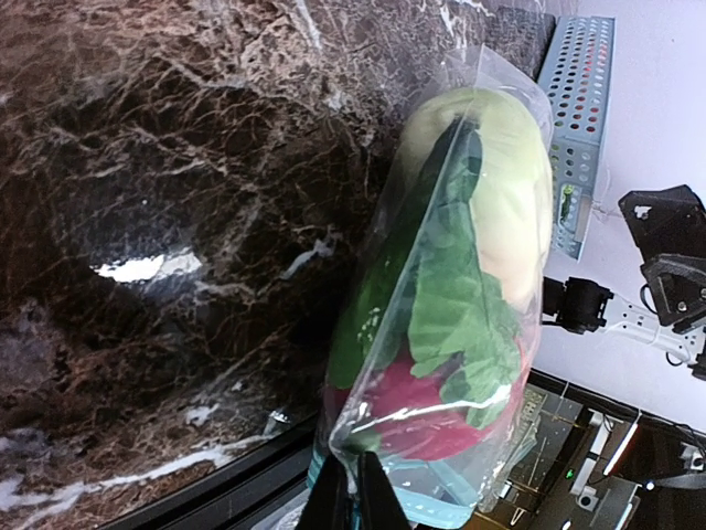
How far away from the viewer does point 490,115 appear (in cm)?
11.1

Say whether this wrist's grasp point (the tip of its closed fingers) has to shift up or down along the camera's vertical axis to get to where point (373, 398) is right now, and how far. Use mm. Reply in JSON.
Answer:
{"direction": "up", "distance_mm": 21}

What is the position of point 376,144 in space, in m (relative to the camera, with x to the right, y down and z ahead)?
(0.013, -0.050, 0.148)

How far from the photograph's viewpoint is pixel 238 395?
0.13m

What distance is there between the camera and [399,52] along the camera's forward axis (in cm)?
14.1

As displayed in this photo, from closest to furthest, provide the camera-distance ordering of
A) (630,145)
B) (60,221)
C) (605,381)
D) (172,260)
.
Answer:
(60,221), (172,260), (630,145), (605,381)

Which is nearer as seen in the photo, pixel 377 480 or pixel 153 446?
pixel 377 480

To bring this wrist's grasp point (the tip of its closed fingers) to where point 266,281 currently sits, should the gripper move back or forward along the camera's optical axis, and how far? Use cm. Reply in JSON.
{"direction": "forward", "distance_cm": 3.0}

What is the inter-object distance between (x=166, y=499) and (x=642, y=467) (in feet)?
3.07

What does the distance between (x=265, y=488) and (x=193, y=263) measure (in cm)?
12.3

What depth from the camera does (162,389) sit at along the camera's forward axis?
0.10 m

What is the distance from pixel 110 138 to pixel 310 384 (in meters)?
0.13

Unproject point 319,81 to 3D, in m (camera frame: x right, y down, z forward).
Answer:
(-0.008, -0.060, 0.113)

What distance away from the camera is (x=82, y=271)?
0.07 meters

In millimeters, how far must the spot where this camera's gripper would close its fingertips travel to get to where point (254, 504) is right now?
97

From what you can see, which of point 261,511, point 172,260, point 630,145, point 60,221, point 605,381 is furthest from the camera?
point 605,381

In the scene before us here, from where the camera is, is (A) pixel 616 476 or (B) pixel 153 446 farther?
(A) pixel 616 476

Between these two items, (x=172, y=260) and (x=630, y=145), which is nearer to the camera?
(x=172, y=260)

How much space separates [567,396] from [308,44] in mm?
916

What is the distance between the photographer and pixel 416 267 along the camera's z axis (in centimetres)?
9.4

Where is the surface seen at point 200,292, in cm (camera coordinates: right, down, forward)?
(-4.1, 0.7, 10.2)

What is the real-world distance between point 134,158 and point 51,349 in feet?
0.16

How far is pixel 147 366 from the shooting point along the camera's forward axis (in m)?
0.09

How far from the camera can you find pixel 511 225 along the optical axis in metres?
0.11

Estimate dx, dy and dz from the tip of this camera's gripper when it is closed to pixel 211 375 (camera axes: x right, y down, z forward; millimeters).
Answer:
(-45, -19, 21)

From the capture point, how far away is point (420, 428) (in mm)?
95

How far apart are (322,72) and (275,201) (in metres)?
0.04
